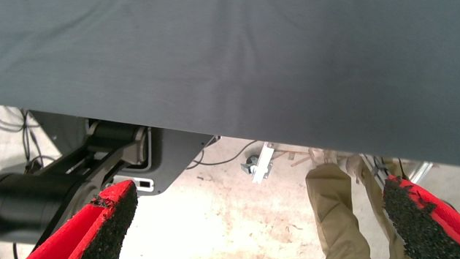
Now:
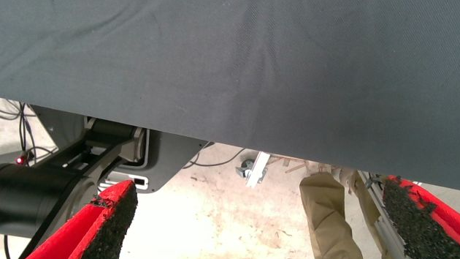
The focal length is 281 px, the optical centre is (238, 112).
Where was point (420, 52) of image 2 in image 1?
[402, 25]
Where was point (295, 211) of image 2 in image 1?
[304, 205]
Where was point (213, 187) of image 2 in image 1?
[220, 186]
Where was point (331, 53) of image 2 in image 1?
[311, 33]
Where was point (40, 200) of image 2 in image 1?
[43, 207]
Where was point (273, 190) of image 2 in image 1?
[280, 185]
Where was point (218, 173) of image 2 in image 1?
[224, 171]
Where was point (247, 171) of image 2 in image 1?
[252, 167]
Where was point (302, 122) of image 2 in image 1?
[288, 107]
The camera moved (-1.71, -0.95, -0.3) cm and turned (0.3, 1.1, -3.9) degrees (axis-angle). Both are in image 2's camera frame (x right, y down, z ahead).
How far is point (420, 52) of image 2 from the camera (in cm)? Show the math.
In image 1: (402, 25)
Lens distortion: small
Corrected for the turn = (402, 25) rotated by (-0.3, -1.1, 3.9) degrees = (400, 39)
Parallax in x = 400 - 420 = -20 px
Pixels from centre = 400 - 238 = 162 px
Depth = (focal length · move right - pixels from centre · move ahead) / parallax = (281 · (-1.71) - 162 · (-0.3)) / (-20) = (-480.51 - (-48.6)) / (-20) = -431.91 / (-20) = 21.6 cm
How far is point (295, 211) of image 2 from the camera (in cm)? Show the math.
In image 1: (304, 205)
Lens distortion: small
Corrected for the turn = (304, 205) rotated by (-0.3, -1.1, 3.9) degrees = (292, 210)
Parallax in x = 292 - 295 = -3 px, too small to triangulate
Depth ≈ 144.9 cm
